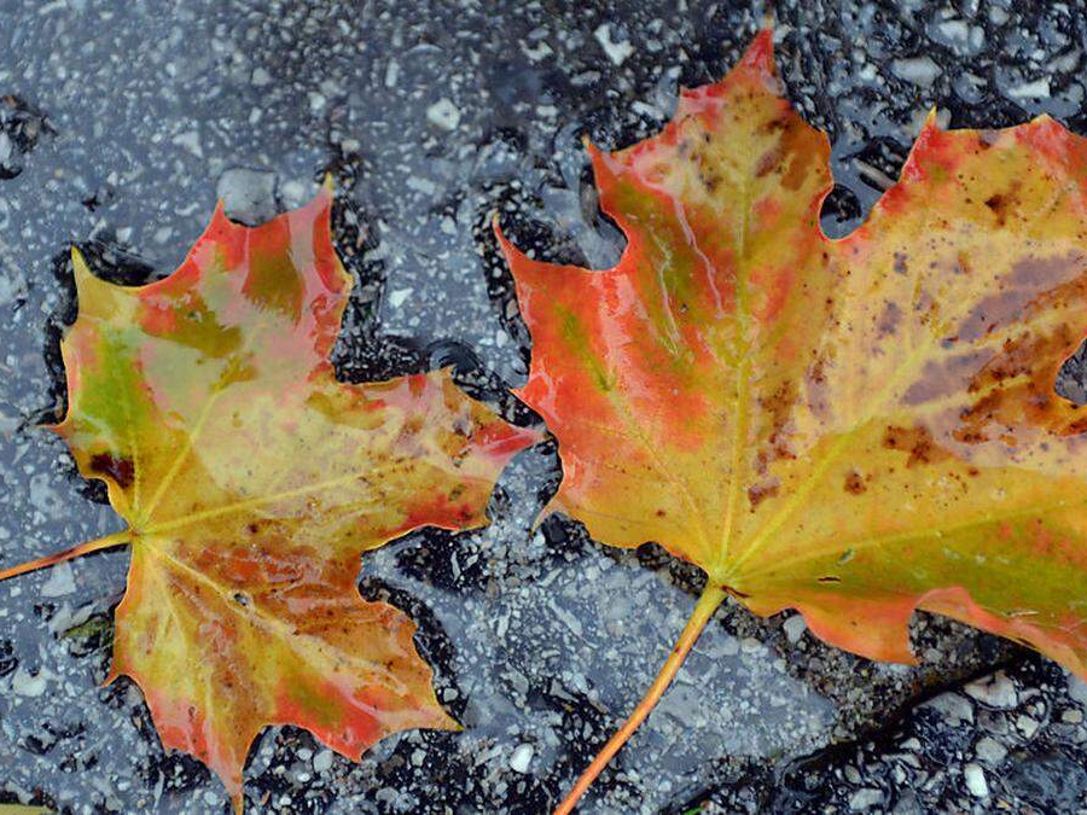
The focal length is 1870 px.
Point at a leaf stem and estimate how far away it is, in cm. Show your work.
Pixel: (651, 693)
Edges: (564, 813), (721, 586)
Size in the image = sqrt((721 - 564)^2 + (813 - 586)^2) = 276 px
Real size: about 4.3 cm
Depth = focal length * real size / size in the image = 1870 * 4.3 / 276 = 29.1 cm
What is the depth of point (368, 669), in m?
0.291
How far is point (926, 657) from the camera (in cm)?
31.0
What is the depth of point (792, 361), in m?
0.281
